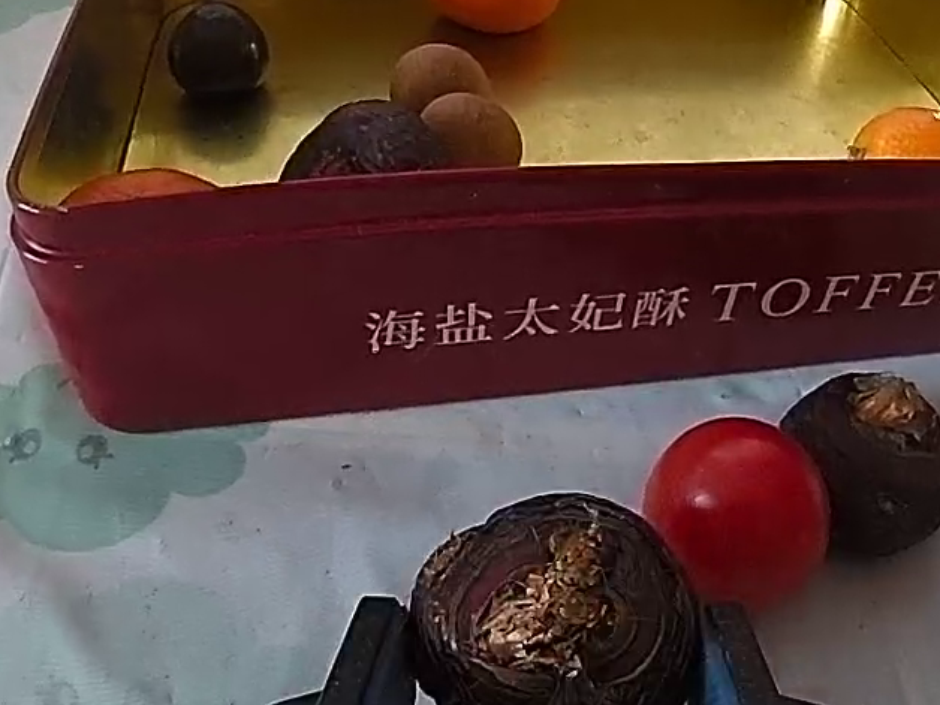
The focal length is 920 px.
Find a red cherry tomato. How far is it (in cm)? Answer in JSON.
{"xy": [737, 508], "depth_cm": 13.1}
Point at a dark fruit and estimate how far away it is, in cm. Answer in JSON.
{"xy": [554, 615], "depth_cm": 10.7}
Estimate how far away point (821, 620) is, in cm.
14.6
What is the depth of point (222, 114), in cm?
22.5
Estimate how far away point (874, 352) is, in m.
0.185
